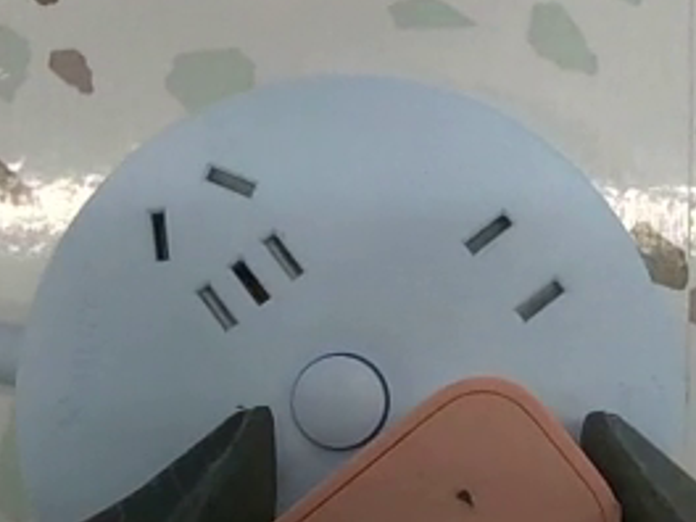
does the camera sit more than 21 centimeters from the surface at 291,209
nope

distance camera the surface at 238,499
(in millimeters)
The depth is 122 millimeters.

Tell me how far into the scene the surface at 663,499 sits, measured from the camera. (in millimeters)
I'd estimate 104 millimeters.

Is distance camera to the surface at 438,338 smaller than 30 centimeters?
yep

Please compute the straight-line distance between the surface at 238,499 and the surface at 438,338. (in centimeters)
Around 5.2 centimeters.

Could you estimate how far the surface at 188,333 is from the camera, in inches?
It's 6.7 inches away.

